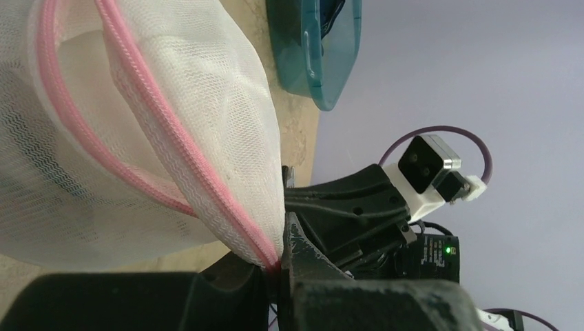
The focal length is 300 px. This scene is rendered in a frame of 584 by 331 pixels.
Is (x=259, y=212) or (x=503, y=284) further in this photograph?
(x=503, y=284)

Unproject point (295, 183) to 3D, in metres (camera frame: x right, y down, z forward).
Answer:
(-0.003, 0.032, 0.644)

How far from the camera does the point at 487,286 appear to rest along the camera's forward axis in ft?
2.205

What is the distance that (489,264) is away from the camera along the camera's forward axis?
67.2 cm

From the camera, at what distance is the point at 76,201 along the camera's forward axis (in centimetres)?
9.6

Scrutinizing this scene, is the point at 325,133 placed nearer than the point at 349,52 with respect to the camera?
No

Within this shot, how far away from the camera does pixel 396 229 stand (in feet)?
0.805

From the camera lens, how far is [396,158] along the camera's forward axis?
2.412ft

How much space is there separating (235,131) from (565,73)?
0.845 m

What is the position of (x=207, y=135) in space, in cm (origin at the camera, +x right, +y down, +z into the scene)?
(-2.4, -0.9, 8.0)

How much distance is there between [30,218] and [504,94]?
83.1cm

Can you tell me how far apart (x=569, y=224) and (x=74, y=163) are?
0.856m

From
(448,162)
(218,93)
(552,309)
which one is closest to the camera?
(218,93)

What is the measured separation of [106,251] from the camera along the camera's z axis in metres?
0.111

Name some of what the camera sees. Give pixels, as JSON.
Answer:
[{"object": "mesh", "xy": [137, 137]}]

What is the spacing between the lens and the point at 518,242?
2.155ft

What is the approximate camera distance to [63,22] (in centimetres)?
7.9

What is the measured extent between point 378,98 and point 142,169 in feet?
2.424
